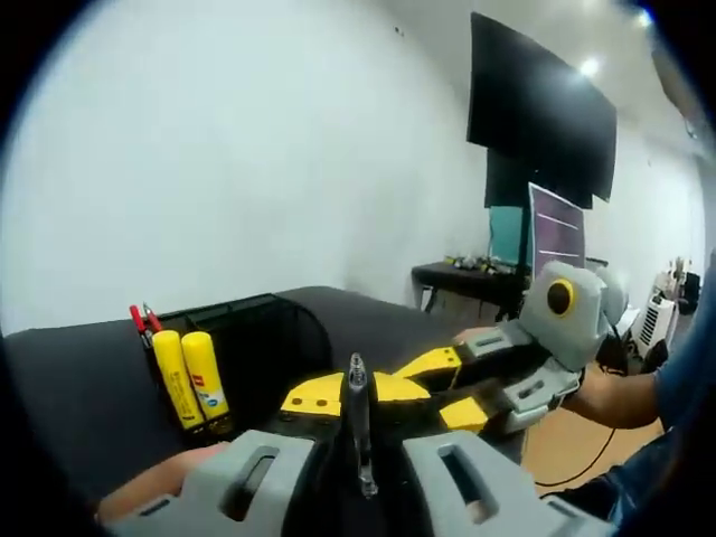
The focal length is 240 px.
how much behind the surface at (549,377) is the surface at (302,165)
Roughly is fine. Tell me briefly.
The surface at (302,165) sits 0.58 m further back.
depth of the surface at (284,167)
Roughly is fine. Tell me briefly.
0.65 m, roughly.
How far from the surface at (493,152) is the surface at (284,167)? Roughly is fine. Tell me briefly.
1.00 m or so.
